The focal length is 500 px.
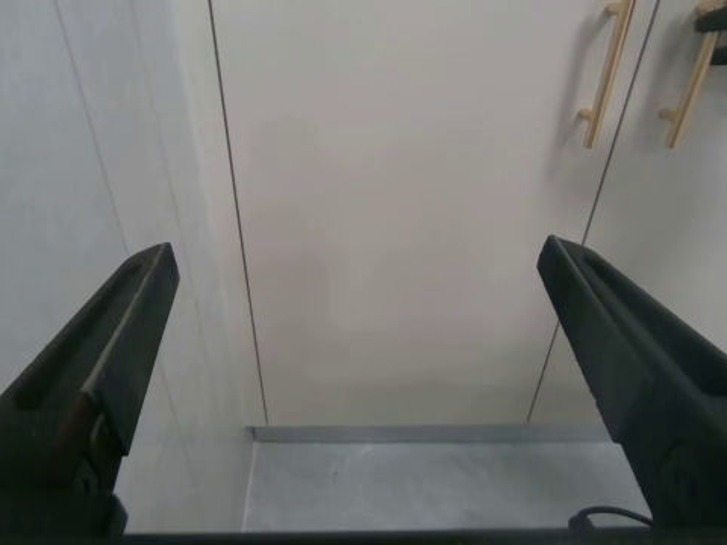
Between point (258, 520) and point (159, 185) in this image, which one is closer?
point (159, 185)

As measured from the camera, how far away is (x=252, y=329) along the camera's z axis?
0.624 m

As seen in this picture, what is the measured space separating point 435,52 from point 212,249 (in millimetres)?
301

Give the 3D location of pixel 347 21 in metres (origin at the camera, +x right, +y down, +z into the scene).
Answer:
(-0.015, -0.216, 0.427)

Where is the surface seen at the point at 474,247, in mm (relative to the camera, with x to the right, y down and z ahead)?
(124, -29, 576)

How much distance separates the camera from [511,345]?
672mm

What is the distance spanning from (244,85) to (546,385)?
0.571 metres

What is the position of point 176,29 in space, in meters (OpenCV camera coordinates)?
(-0.162, -0.210, 0.413)

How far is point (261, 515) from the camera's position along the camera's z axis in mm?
724

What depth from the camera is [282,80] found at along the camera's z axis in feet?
1.491

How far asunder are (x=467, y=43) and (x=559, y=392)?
0.517 meters

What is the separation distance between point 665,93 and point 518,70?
14.5 cm

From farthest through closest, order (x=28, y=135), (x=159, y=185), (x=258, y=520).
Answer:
1. (x=258, y=520)
2. (x=159, y=185)
3. (x=28, y=135)

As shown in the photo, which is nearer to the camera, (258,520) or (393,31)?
(393,31)

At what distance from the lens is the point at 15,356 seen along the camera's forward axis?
0.210 metres

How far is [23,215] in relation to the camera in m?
0.214

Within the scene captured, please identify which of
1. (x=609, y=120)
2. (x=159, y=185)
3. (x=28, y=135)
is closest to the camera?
(x=28, y=135)

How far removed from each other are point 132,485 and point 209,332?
206 mm

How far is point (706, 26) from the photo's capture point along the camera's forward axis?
0.434 meters

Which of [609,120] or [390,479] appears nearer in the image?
[609,120]

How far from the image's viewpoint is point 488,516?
0.758m

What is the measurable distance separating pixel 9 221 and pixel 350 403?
580mm

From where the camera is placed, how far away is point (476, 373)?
2.300ft
